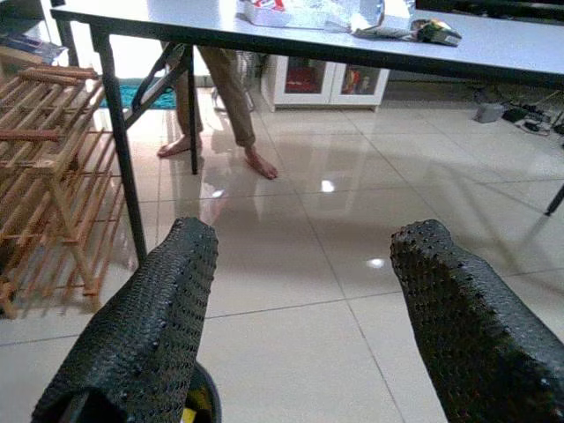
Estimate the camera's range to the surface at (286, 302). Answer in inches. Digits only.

41.2

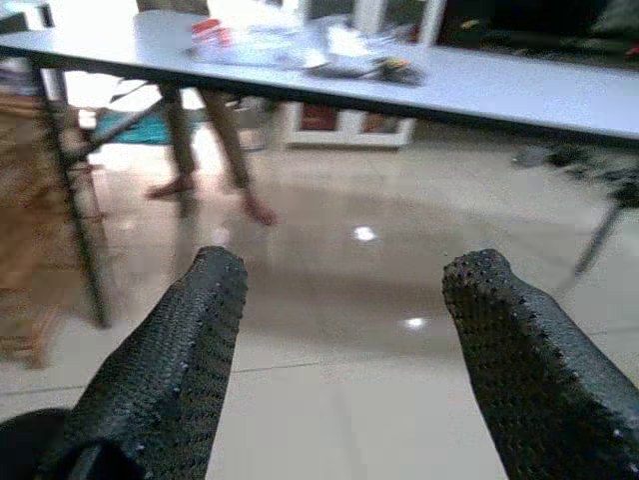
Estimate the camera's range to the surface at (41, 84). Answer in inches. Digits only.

28.9

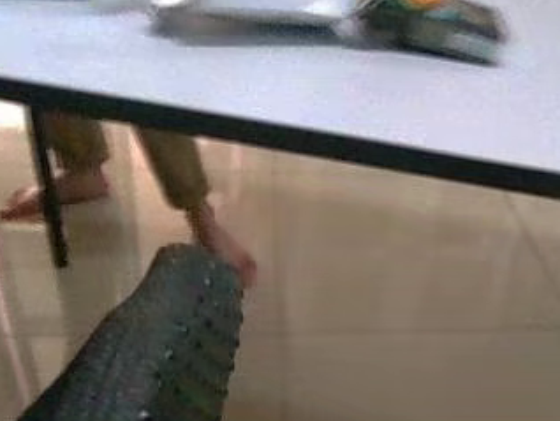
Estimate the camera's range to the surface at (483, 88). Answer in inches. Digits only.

16.5

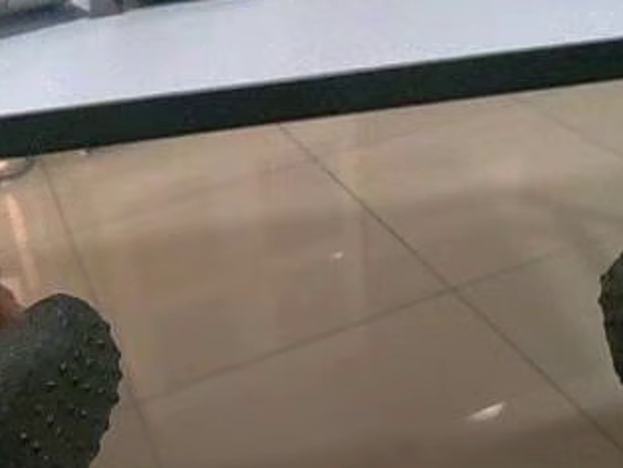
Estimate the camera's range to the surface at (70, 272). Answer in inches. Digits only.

57.3

